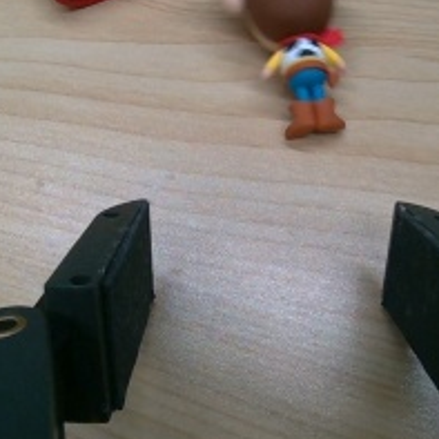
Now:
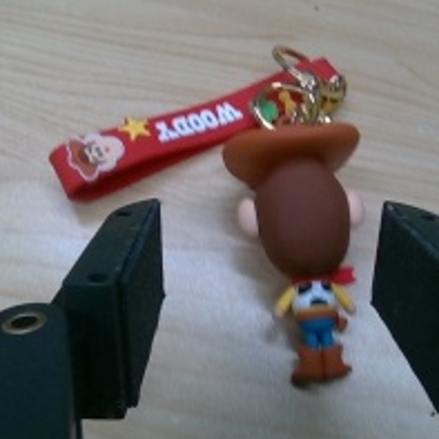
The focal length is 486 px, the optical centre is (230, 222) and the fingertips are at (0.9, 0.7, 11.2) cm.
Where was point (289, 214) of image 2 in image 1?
out of view
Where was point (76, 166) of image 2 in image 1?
out of view
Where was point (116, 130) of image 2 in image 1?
out of view
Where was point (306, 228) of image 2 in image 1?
out of view
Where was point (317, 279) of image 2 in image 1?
[304, 36]
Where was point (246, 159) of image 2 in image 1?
out of view
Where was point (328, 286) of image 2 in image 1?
[316, 42]
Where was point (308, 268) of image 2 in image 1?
[294, 23]
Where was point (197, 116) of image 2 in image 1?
out of view
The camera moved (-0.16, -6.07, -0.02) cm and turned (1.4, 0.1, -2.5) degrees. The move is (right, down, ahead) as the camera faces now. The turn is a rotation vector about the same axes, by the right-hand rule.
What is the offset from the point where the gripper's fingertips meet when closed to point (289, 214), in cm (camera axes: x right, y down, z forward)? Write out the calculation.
In image 1: out of view, so can't triangulate
Estimated depth ≈ 12.9 cm
Right of the camera = (x − centre x) × depth ÷ focal length = (289 − 230) × 12.9 ÷ 486 = 1.6 cm
Down from the camera = (y − centre y) × depth ÷ focal length = (214 − 222) × 12.9 ÷ 486 = -0.2 cm
From the fingertips = (right, down, depth) − fingertips = (1.6, -0.2, 12.9) − (0.9, 0.7, 11.2) = (0.7, -0.9, 1.7) cm
Between the fingers? no
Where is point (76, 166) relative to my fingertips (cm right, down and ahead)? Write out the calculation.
In image 1: out of view, so can't triangulate
Estimated depth ≈ 14.9 cm
Right of the camera = (x − centre x) × depth ÷ focal length = (76 − 230) × 14.9 ÷ 486 = -4.7 cm
Down from the camera = (y − centre y) × depth ÷ focal length = (166 − 222) × 14.9 ÷ 486 = -1.7 cm
From the fingertips = (right, down, depth) − fingertips = (-4.7, -1.7, 14.9) − (0.9, 0.7, 11.2) = (-5.6, -2.4, 3.7) cm
Between the fingers? no
